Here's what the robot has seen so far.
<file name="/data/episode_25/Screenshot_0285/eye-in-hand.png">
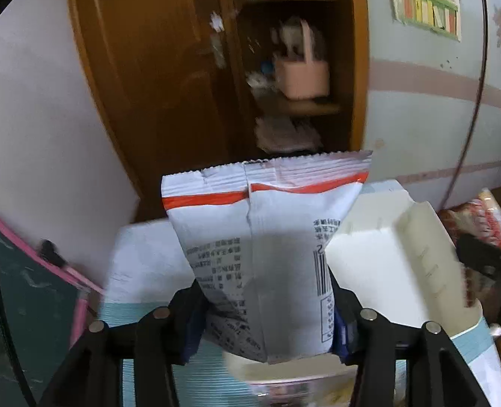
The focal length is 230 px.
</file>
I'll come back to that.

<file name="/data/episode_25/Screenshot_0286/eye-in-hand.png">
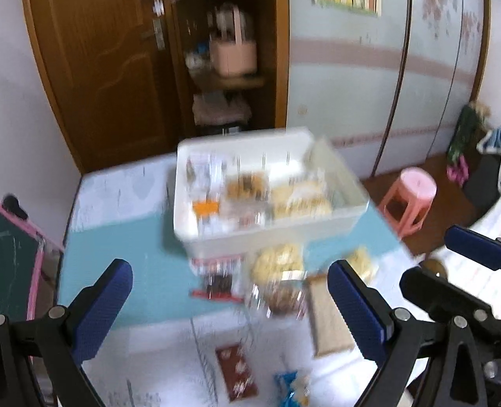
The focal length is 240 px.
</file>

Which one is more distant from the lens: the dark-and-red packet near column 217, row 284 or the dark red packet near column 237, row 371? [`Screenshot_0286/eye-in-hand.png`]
dark-and-red packet
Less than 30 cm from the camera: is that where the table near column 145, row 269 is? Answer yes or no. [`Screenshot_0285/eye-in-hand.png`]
no
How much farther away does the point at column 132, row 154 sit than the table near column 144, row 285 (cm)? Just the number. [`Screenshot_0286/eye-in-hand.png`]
116.9
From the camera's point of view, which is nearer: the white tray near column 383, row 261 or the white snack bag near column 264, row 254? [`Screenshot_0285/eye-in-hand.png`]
white snack bag
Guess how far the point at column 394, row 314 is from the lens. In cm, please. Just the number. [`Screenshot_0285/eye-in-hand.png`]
25.3
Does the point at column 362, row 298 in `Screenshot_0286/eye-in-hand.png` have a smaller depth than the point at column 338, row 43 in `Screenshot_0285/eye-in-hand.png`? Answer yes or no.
yes
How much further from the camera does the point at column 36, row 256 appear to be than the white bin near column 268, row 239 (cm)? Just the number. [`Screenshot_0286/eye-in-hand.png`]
11.7
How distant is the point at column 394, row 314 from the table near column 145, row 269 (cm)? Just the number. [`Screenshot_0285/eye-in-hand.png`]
42.8
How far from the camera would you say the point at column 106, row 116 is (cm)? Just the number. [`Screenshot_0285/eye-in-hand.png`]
114.1
